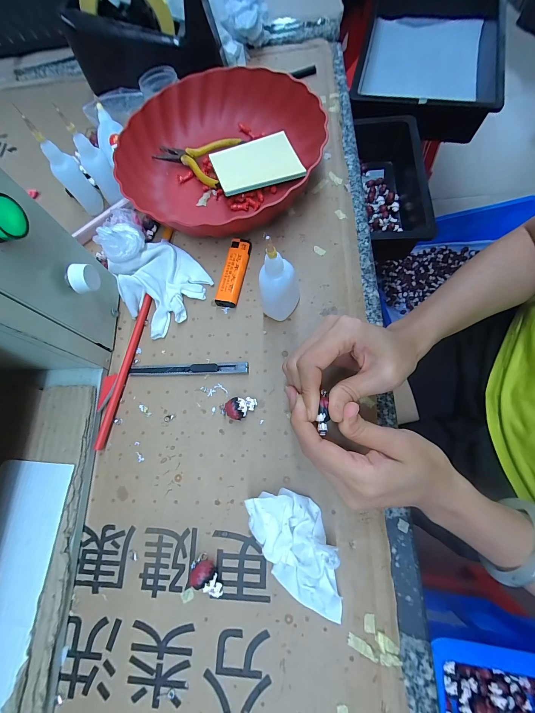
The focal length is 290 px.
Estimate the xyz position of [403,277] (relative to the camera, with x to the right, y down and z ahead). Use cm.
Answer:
(52.3, -30.6, 110.2)

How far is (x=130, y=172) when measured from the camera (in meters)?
0.36

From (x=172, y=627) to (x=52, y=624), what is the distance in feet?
0.30

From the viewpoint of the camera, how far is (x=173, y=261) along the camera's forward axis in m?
0.33

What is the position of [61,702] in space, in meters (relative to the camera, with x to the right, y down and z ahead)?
(-0.158, 0.266, 0.220)

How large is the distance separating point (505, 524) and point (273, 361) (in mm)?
222

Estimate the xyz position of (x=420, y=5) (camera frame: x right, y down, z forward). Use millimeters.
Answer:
(430, -986, 804)

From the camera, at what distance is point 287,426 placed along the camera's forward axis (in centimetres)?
26.7

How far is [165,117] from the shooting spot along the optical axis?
0.39m

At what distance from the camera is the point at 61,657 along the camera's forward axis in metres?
0.23

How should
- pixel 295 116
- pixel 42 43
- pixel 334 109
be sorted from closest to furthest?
pixel 295 116 < pixel 334 109 < pixel 42 43

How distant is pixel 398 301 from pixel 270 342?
0.95 m

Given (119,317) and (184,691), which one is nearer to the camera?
(184,691)

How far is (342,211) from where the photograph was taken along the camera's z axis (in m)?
0.34

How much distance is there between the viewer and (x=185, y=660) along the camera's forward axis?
8.69 inches

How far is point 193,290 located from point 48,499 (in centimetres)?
23.6

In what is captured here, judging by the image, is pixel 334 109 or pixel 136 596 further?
pixel 334 109

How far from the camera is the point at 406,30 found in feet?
2.74

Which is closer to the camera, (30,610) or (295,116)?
(30,610)

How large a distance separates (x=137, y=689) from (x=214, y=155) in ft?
1.73

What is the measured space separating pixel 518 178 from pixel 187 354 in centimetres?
186.8

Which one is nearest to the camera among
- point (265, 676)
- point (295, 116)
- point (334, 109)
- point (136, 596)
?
point (265, 676)

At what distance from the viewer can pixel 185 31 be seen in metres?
0.39
